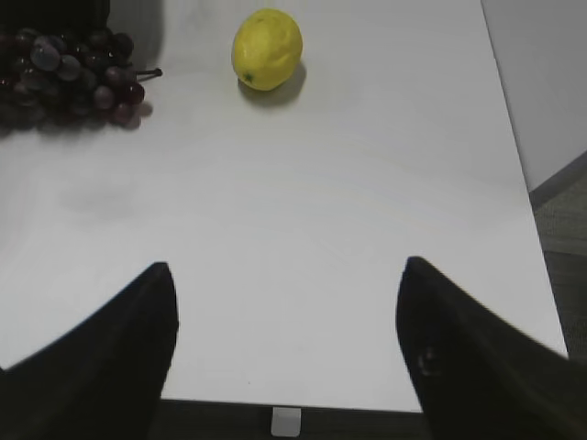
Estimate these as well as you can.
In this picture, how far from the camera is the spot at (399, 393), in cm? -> From the lens, the spot at (399, 393) is about 31.8 centimeters away.
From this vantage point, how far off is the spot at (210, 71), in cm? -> Measured from the camera, the spot at (210, 71) is 46.0 centimeters away.
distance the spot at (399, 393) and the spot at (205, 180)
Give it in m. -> As the crow flies, the spot at (399, 393) to the spot at (205, 180) is 0.229 meters.
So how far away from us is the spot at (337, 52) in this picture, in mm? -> Looking through the camera, the spot at (337, 52) is about 495 millimeters away.
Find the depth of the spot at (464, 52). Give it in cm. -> The range from the camera to the spot at (464, 52) is 51.7 centimeters.
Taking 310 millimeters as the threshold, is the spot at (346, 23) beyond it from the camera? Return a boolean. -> True
